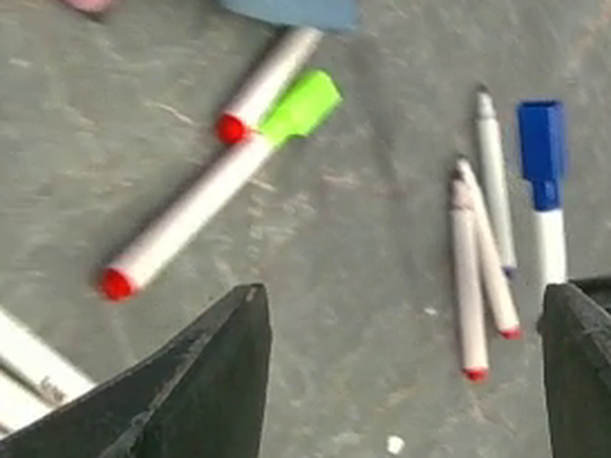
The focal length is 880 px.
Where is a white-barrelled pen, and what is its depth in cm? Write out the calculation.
Location: (464, 237)
Edges: (459, 177), (475, 379)
Span in the image = √((475 - 459)² + (379 - 177)²) = 203 px
Actual span ≈ 8.6 cm
Depth = focal length · actual span / span in the image = 880 · 8.6 / 203 = 37.3 cm
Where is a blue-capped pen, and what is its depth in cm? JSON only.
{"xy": [540, 119], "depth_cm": 25.7}
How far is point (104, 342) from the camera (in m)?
0.23
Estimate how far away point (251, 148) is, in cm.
27.2
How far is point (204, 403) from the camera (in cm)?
10.0
